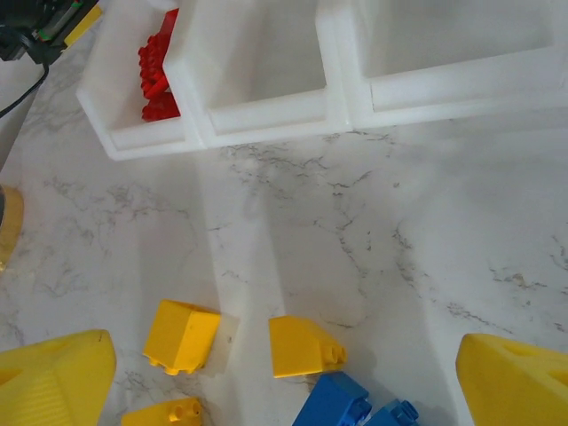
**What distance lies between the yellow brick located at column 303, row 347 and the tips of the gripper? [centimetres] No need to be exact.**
10 cm

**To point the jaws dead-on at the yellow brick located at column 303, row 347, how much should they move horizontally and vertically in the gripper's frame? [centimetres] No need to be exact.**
1 cm right, 7 cm down

